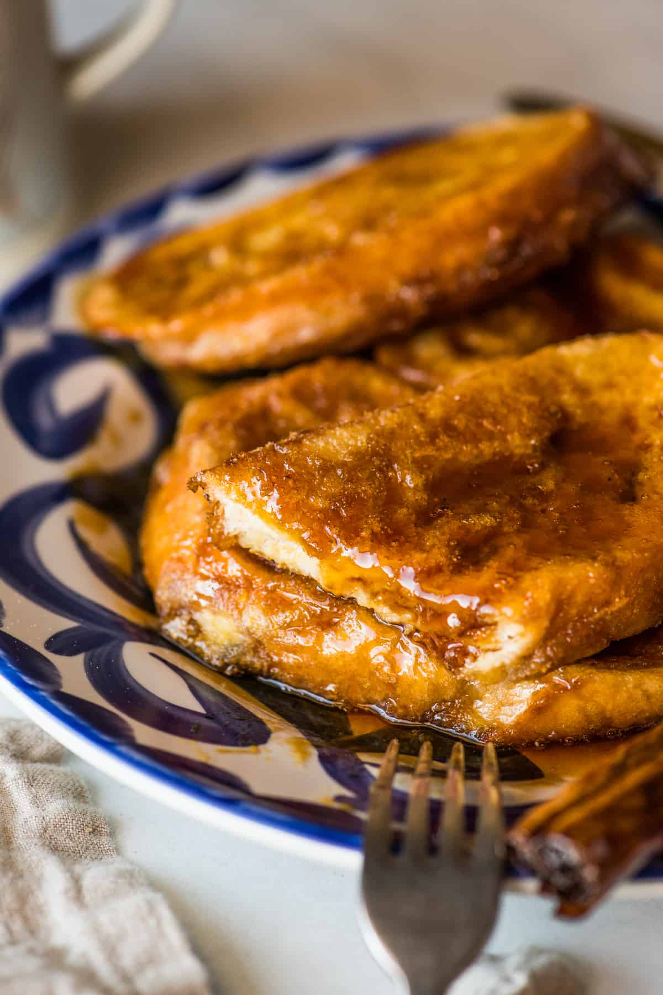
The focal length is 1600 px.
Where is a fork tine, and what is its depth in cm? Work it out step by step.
Pixel: (380, 806)
Edge pixels: (372, 859), (391, 739)
Apparent size = √((391 - 372)² + (859 - 739)²) = 121 px
Actual size ≈ 2.3 cm
Depth = focal length × actual size / apparent size = 1600 × 2.3 / 121 = 30.4 cm
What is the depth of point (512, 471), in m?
0.345
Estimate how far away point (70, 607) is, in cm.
36.8
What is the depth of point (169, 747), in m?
0.323
